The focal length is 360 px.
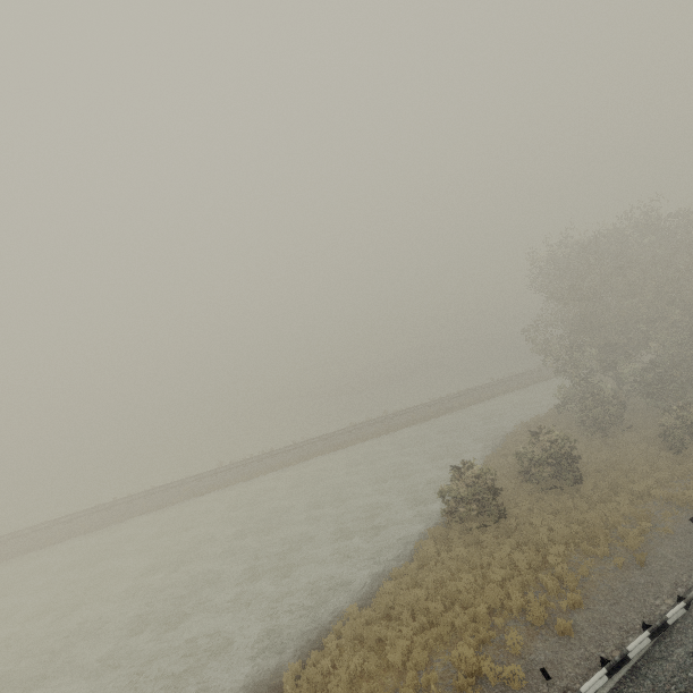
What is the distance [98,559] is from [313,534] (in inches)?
619

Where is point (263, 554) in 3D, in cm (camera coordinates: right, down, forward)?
(-463, 1170, 2023)

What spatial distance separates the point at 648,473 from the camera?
61.8ft

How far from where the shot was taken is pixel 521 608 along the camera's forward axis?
12046 millimetres

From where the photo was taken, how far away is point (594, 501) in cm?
1745

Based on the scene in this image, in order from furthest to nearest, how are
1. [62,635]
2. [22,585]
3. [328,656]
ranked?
[22,585]
[62,635]
[328,656]

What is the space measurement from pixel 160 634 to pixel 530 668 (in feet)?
48.3

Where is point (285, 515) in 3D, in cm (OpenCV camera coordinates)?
(-416, 1162, 2464)

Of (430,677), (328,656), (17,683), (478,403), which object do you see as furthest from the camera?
(478,403)

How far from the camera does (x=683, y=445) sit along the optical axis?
20280mm

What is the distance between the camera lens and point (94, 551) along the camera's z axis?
85.7 ft

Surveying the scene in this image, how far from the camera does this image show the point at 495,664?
10379mm

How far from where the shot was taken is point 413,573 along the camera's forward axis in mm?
14705

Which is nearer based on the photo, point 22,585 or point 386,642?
point 386,642

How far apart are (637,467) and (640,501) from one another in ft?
11.0

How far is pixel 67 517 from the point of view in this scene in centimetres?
3107

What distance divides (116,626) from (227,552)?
586 cm

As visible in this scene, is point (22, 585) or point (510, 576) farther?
point (22, 585)

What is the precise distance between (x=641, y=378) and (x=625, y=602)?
61.1ft

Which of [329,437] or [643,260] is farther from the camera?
[329,437]
